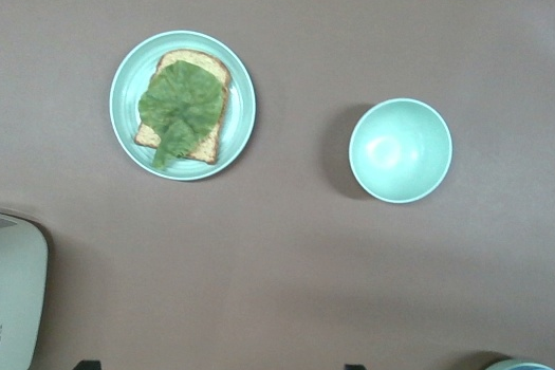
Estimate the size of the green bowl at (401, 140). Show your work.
Physical size ≈ 13.6 cm
Opposite edges: (400, 98), (400, 202)
Size in the image = 202 - 98 = 104 px
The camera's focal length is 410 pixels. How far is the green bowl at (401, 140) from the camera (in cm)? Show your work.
Distance from the camera = focal length * physical size / size in the image = 410 * 13.6 / 104 = 53.6 cm
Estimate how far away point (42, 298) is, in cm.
60.0
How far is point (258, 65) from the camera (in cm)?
57.4
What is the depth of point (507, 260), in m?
0.608
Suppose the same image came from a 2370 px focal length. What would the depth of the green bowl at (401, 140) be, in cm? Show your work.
Distance from the camera = focal length * physical size / size in the image = 2370 * 13.6 / 104 = 309.9 cm
